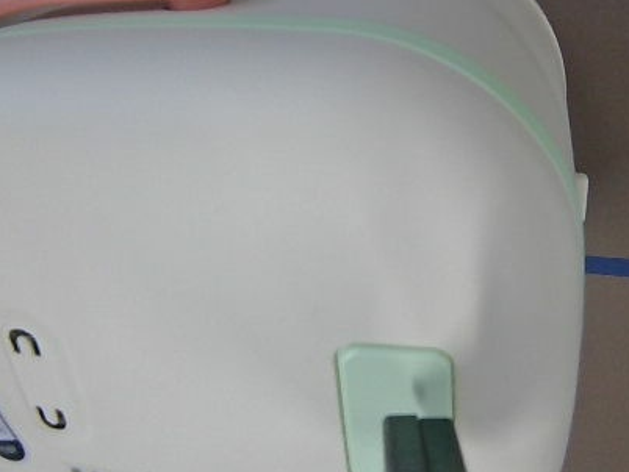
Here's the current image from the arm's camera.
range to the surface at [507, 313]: 15.6 cm
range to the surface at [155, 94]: 15.3 cm
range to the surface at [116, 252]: 16.7 cm
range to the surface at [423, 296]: 15.2 cm
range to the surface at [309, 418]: 17.5 cm
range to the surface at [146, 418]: 19.1 cm
